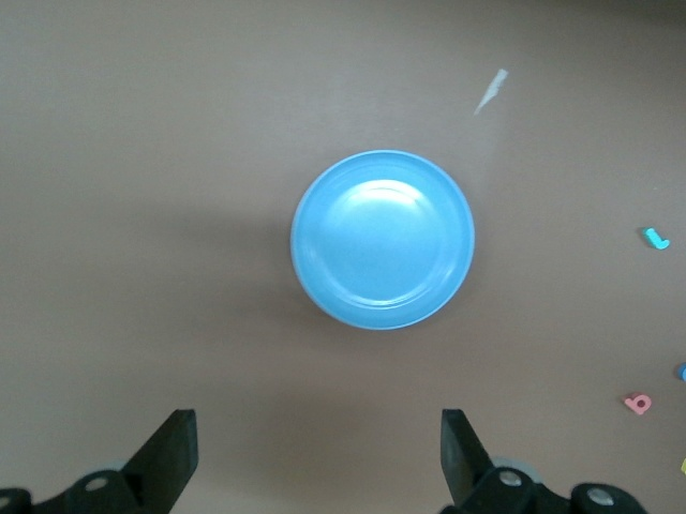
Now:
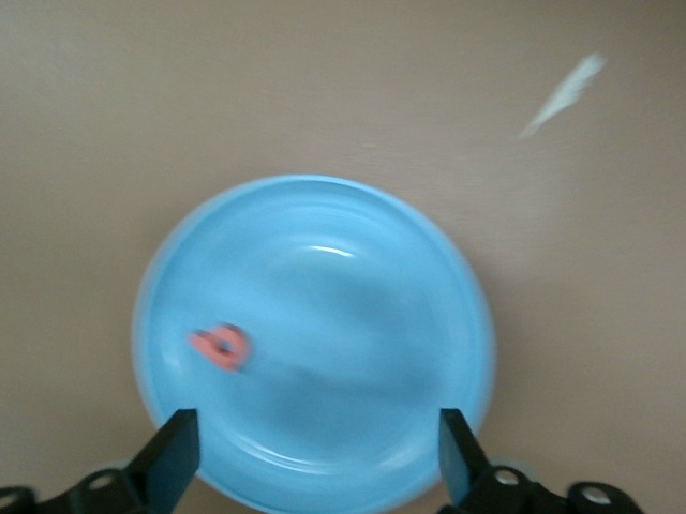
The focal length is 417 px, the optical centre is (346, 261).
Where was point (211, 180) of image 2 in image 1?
[313, 162]
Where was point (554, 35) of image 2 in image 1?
[483, 60]
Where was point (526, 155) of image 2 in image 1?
[477, 124]
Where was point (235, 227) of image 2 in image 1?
[334, 185]
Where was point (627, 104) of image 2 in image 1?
[522, 91]
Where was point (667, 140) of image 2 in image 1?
[543, 107]
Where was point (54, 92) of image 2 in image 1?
[212, 125]
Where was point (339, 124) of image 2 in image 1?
[379, 121]
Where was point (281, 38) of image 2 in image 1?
[341, 78]
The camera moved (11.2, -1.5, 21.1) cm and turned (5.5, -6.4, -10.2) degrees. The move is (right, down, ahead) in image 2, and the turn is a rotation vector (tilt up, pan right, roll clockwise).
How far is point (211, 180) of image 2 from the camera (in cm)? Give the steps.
In image 1: (313, 162)
Lens distortion: small
Corrected for the turn = (313, 162) rotated by (-5.5, 6.4, 10.2) degrees = (374, 203)
Disparity in x = 374 - 211 = 163 px
Pixels from centre = 374 - 346 = 28 px
Depth = (focal length * move right - pixels from centre * move ahead) / disparity = (417 * 11.2 - 28 * 21.1) / 163 = (4670.4 - 590.8) / 163 = 4079.6 / 163 = 25.0 cm
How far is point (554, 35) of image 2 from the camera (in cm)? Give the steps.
In image 1: (483, 60)
Lens distortion: small
Corrected for the turn = (483, 60) rotated by (-5.5, 6.4, 10.2) degrees = (561, 130)
Disparity in y = 130 - 35 = 95 px
Pixels from centre = 130 - 261 = -131 px
Depth = (focal length * move down - pixels from centre * move ahead) / disparity = (417 * (-1.5) - (-131) * 21.1) / 95 = (-625.5 - (-2764.1)) / 95 = 2138.6 / 95 = 22.5 cm
